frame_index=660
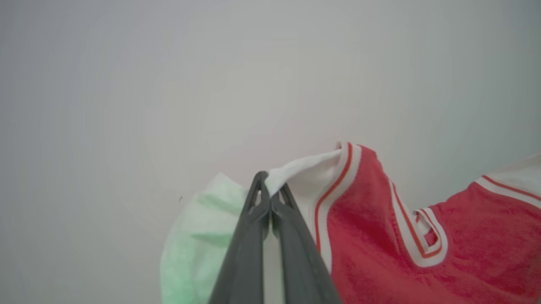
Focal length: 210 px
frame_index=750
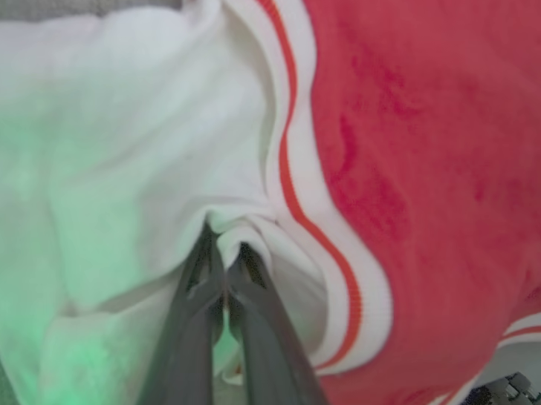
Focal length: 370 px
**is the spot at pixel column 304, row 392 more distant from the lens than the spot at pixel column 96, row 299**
No.

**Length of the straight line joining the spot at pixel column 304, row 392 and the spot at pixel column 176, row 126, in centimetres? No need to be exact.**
6 cm.

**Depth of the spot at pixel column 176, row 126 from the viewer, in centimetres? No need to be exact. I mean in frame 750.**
8 cm.

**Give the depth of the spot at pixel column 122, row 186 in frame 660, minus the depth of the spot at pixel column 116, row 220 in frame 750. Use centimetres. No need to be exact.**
18 cm.

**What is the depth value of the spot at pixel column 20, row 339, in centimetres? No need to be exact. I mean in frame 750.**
8 cm.

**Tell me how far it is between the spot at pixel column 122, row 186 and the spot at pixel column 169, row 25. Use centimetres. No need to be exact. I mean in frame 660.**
21 cm.

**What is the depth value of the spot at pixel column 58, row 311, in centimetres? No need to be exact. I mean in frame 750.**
8 cm.

